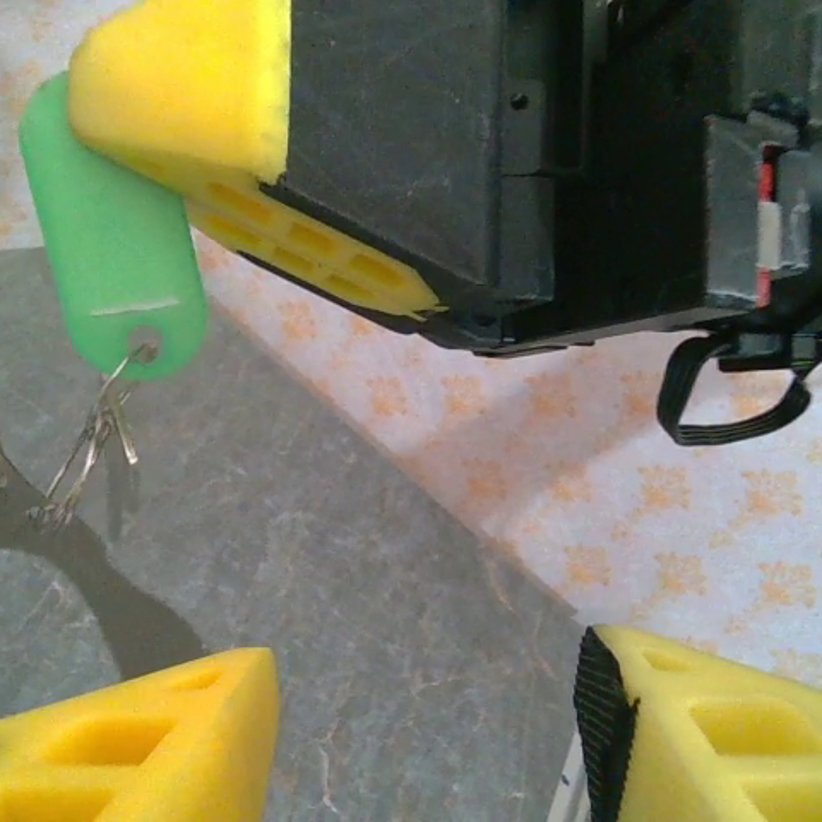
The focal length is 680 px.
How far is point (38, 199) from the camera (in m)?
0.104
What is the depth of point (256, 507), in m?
0.578
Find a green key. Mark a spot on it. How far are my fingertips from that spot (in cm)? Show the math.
Where the fingertips would meet: pixel (428, 661), depth: about 9.4 cm
Green key: pixel (122, 256), depth: about 10.5 cm
Forward = object depth - fingertip depth = 10.5 - 9.4 = 1.1 cm
Right of the fingertips: about -4.8 cm
Down from the fingertips: about -5.9 cm
Distance = sqrt(forward^2 + right^2 + down^2) = sqrt(1.1^2 + (-4.8)^2 + (-5.9)^2) = 7.7 cm
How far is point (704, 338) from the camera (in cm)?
14.7
